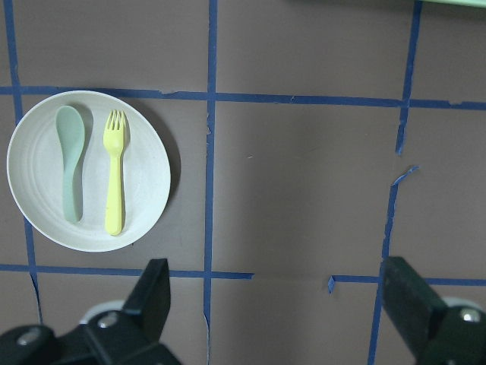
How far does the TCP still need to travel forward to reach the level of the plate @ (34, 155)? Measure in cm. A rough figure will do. Approximately 28 centimetres.
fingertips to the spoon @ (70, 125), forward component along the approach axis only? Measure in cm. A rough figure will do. Roughly 27 centimetres.
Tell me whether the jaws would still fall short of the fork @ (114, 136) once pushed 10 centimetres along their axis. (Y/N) Y
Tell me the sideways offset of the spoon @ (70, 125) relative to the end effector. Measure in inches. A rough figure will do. Probably 9 inches left.
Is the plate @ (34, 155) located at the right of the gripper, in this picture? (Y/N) N
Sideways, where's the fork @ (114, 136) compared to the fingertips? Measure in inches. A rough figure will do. It's 7 inches left.
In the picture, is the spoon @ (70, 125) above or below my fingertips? The spoon @ (70, 125) appears above the fingertips in the picture.
